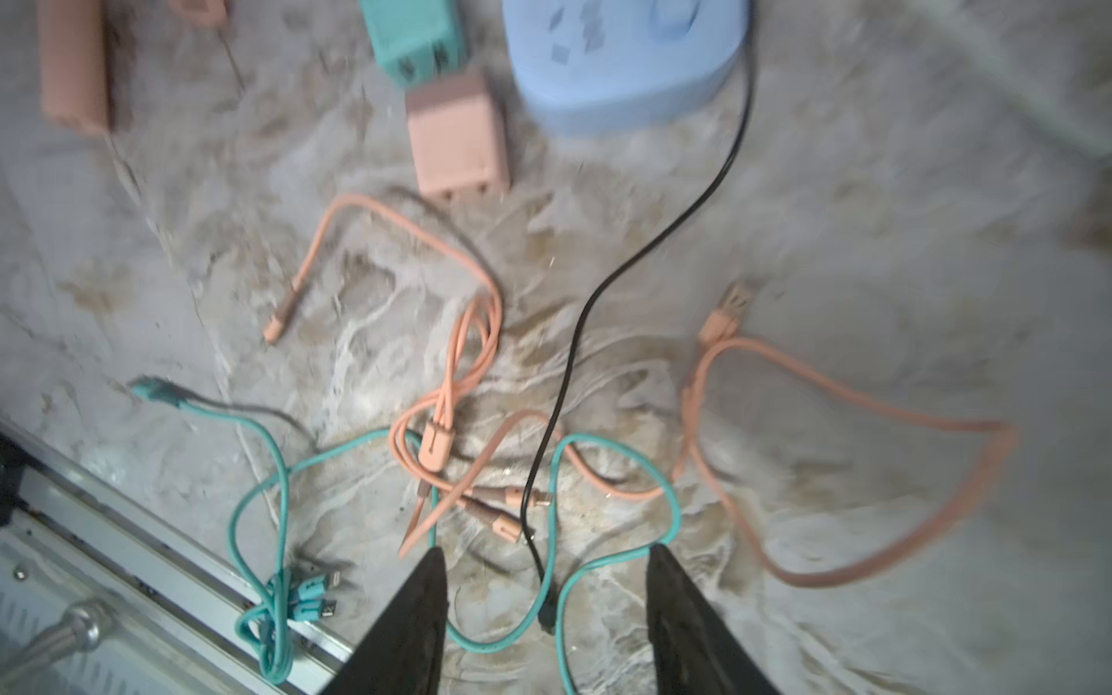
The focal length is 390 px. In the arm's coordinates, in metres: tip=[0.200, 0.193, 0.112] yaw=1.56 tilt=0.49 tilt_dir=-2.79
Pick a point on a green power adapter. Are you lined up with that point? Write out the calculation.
Green power adapter: at (414, 30)
Spot straight below the gripper: (587, 453)
Error right in the picture ≈ -0.076 m
Error up in the picture ≈ 0.181 m
Picture right, in the arm's axes = (cos(yaw), sin(yaw)) = (cos(1.56), sin(1.56)) = (0.011, 1.000)
Picture up, in the arm's axes = (-sin(yaw), cos(yaw)) = (-1.000, 0.011)
Move = error right × picture right + error up × picture up = -0.076 × (0.011, 1.000) + 0.181 × (-1.000, 0.011) = (-0.182, -0.074) m
Target = tip + move = (0.200, 0.193) + (-0.182, -0.074) = (0.018, 0.119) m
Distance to move = √((-0.182)² + (-0.074)²) = 0.196 m
Lined up (within 0.02 m)? 0.196 ≥ 0.02, so no
